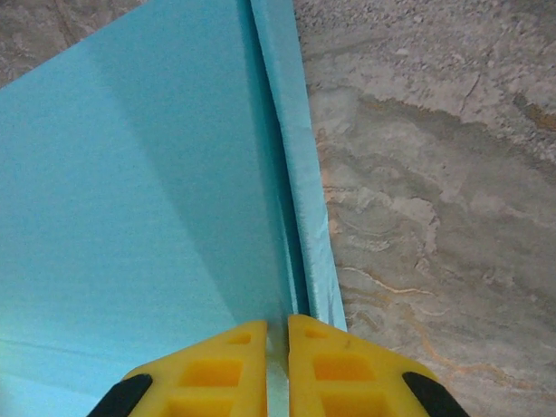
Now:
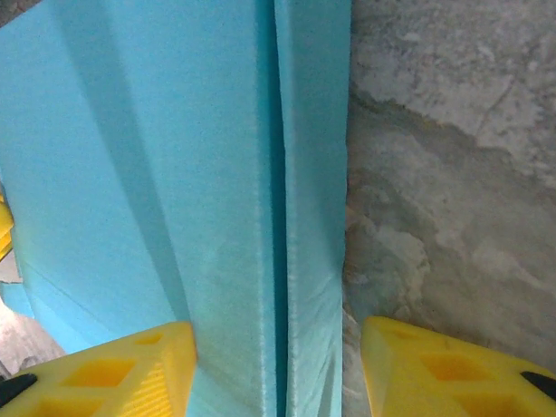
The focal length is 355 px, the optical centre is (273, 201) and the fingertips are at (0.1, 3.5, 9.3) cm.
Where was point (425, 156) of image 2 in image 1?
[423, 136]
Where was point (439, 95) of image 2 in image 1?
[429, 90]
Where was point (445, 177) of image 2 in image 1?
[442, 149]
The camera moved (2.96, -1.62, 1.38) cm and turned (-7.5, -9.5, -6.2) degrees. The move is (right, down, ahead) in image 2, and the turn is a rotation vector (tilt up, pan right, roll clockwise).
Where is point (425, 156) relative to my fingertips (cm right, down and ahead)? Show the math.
In image 1: (423, 136)
Lens distortion: small
With the camera's turn undone = (423, 136) rotated by (7.5, 9.5, 6.2) degrees = (515, 100)
Parallax in x = 515 - 425 = 90 px
Pixels from centre = 515 - 273 = 242 px
Depth = (focal length × move right - pixels from centre × move ahead) / parallax = (355 × 2.96 - 242 × 1.38) / 90 = (1050.8 - 333.96) / 90 = 716.84 / 90 = 8.0 cm
Right of the camera = (x - centre x) × depth / focal length = (425 - 273) × 8.0 / 355 = 3.4 cm
Down from the camera = (y - centre y) × depth / focal length = (156 - 201) × 8.0 / 355 = -1.0 cm
From the fingertips = (right, down, depth) - fingertips = (3.4, -1.0, 8.0) - (0.1, 3.5, 9.3) = (3.3, -4.5, -1.3) cm
Between the fingers? no
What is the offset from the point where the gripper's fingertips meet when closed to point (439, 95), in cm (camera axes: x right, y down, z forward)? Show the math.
In image 1: (429, 90)
Lens distortion: small
With the camera's turn undone = (429, 90) rotated by (7.5, 9.5, 6.2) degrees = (532, 46)
Parallax in x = 532 - 439 = 93 px
Pixels from centre = 532 - 273 = 259 px
Depth = (focal length × move right - pixels from centre × move ahead) / parallax = (355 × 2.96 - 259 × 1.38) / 93 = (1050.8 - 357.42) / 93 = 693.38 / 93 = 7.5 cm
Right of the camera = (x - centre x) × depth / focal length = (439 - 273) × 7.5 / 355 = 3.5 cm
Down from the camera = (y - centre y) × depth / focal length = (95 - 201) × 7.5 / 355 = -2.2 cm
From the fingertips = (right, down, depth) - fingertips = (3.5, -2.2, 7.5) - (0.1, 3.5, 9.3) = (3.4, -5.7, -1.8) cm
Between the fingers? no
